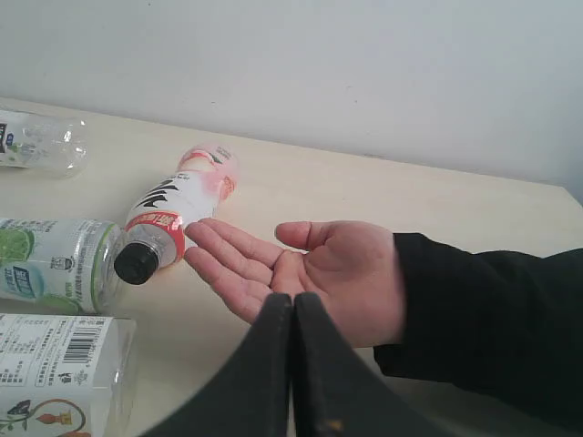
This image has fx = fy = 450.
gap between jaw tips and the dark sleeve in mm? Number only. 162
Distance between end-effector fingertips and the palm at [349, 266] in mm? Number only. 147
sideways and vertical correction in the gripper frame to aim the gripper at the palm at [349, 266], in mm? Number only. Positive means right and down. (35, 54)
